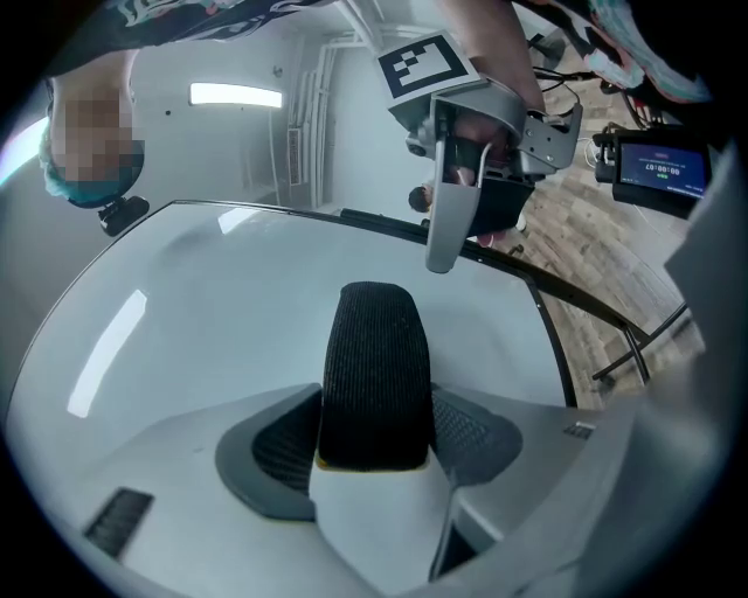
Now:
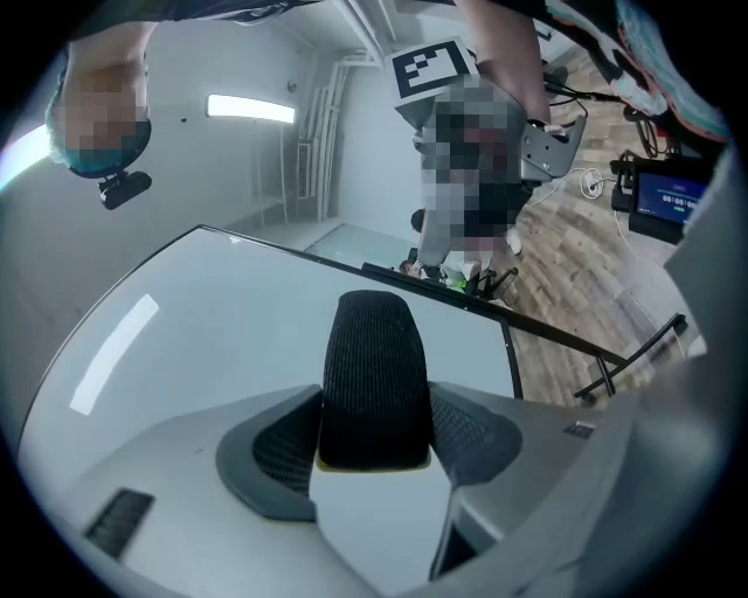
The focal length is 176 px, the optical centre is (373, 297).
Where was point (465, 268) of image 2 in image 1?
hidden
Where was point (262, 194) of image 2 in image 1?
[253, 183]
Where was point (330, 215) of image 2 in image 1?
[324, 201]
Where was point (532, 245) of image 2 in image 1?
[537, 221]
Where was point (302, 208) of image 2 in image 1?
[295, 195]
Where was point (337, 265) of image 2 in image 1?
[310, 215]
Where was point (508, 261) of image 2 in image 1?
[513, 238]
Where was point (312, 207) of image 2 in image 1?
[306, 193]
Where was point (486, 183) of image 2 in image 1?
moved
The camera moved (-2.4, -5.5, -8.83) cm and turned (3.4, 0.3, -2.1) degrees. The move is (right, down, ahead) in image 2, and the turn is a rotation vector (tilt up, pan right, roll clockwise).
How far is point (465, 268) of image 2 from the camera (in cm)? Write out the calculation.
In image 1: hidden, so can't triangulate
Depth ≈ 113.7 cm
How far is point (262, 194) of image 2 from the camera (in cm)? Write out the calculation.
In image 1: (253, 183)
Lens distortion: too large to triangulate
Depth ≈ 224.0 cm
